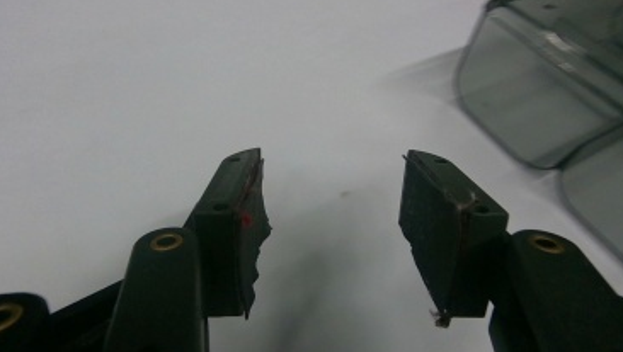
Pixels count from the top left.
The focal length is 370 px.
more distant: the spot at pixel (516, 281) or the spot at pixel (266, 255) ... The spot at pixel (266, 255).
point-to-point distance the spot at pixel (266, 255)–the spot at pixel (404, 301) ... 0.049 meters.
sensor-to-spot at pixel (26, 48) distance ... 0.182 meters.
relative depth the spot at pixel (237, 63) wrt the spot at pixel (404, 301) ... 0.061 meters.
